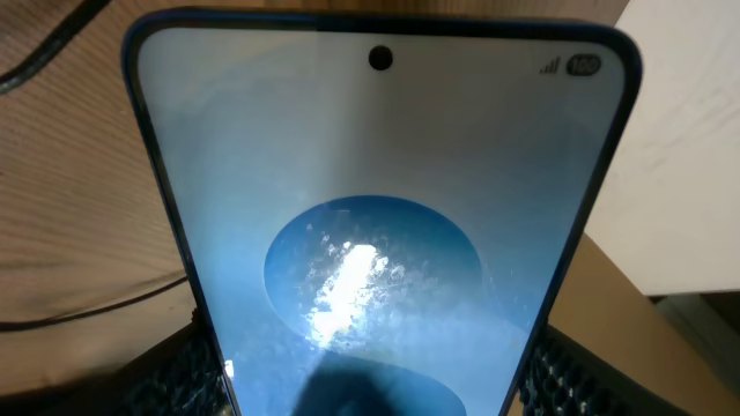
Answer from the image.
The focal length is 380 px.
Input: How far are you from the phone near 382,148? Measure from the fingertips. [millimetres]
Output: approximately 53mm
